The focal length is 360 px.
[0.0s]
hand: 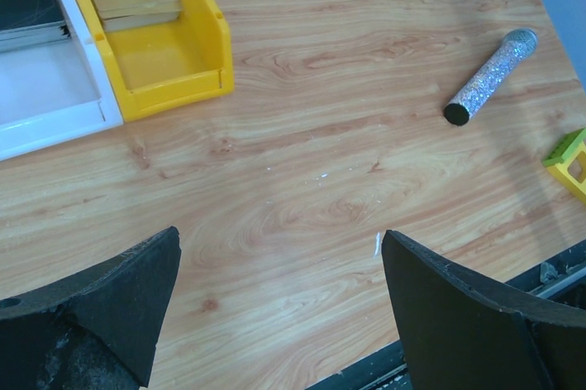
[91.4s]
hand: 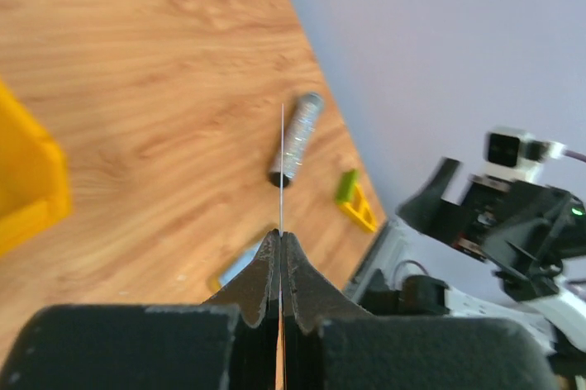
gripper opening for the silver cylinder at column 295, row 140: 0.046 m
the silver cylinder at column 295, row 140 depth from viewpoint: 0.607 m
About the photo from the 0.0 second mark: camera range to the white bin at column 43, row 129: 0.309 m
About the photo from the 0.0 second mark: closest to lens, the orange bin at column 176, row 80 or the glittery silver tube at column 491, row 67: the orange bin
